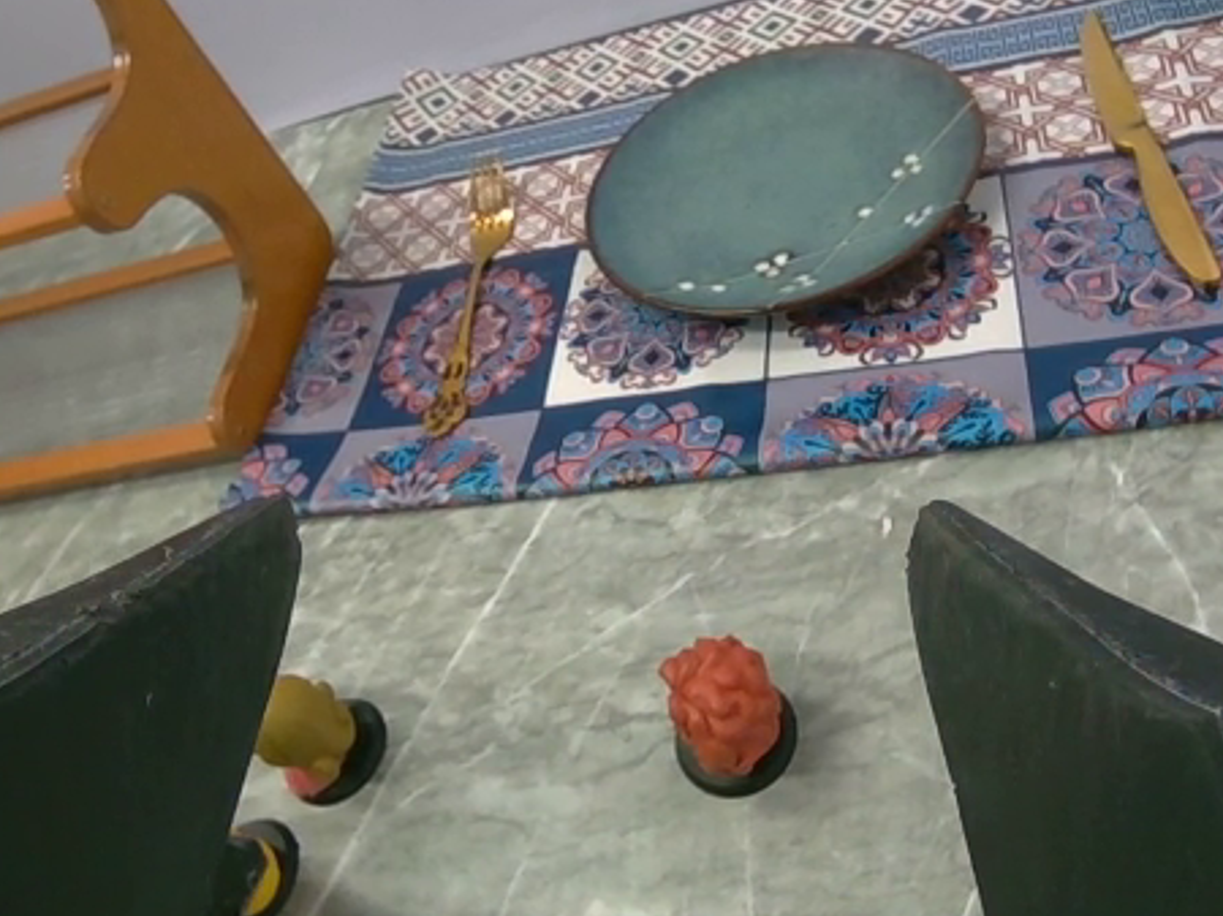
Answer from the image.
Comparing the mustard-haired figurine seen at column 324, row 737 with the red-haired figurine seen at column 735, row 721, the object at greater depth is the mustard-haired figurine.
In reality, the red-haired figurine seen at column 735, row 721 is four centimetres wide.
